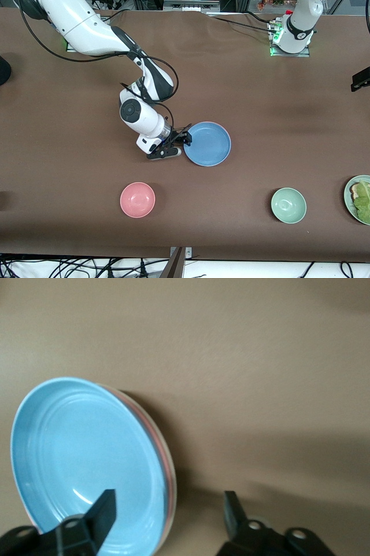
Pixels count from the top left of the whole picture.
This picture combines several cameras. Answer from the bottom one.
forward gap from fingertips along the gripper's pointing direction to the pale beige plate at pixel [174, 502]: 3 cm
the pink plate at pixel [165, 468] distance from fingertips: 3 cm
